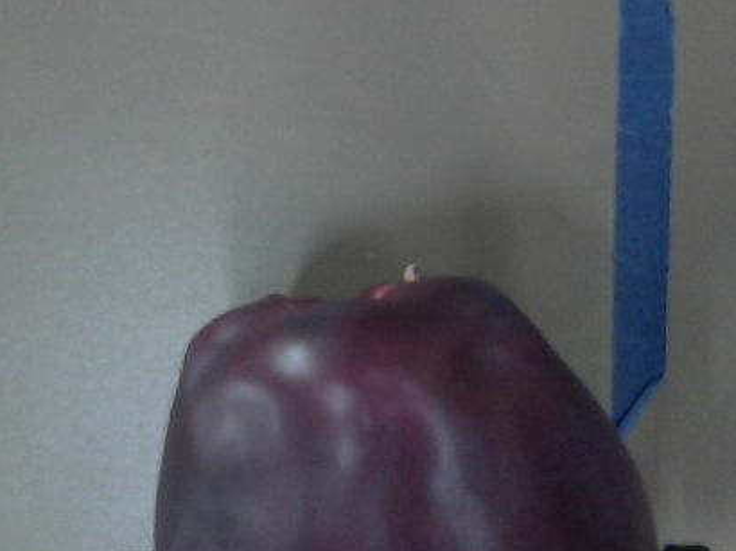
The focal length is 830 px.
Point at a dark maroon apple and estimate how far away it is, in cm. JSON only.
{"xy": [403, 507], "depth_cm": 12.0}
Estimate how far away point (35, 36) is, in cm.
16.3
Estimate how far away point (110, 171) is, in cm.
16.6
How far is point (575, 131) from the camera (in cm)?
15.4
